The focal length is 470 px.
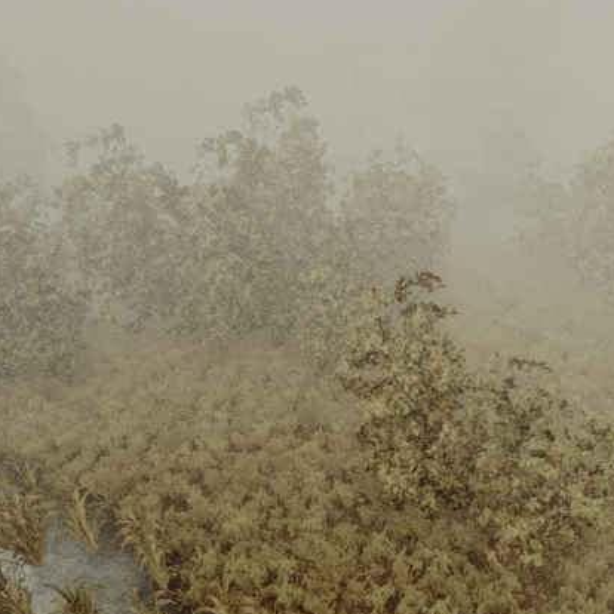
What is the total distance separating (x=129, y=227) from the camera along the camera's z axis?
53.5 feet

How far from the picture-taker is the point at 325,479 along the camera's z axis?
32.7 ft

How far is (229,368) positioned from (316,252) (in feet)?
15.4

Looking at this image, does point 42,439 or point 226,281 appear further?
point 226,281

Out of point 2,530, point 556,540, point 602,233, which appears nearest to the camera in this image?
point 556,540

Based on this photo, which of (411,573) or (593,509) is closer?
(593,509)

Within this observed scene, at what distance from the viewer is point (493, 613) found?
696 cm

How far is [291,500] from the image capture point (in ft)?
29.7

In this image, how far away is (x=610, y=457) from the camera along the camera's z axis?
6.24 metres

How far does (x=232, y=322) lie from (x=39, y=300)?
5.54m

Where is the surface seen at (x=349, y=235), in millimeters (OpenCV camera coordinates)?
(1365, -2331, 15717)

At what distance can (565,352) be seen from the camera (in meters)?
14.0

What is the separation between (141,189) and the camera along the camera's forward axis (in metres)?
15.3

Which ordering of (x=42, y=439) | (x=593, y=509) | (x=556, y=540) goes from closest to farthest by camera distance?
(x=593, y=509) < (x=556, y=540) < (x=42, y=439)

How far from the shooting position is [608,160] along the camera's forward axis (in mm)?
13744

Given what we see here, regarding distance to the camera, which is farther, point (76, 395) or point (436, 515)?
point (76, 395)

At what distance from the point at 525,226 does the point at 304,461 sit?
1487cm

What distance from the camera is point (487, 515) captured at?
285 inches

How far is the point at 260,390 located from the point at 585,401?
828cm

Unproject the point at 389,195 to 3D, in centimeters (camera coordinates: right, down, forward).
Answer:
(306, -416, 1803)

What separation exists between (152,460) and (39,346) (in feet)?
22.0

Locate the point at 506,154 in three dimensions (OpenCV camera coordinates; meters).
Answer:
(10.58, -8.03, 25.82)
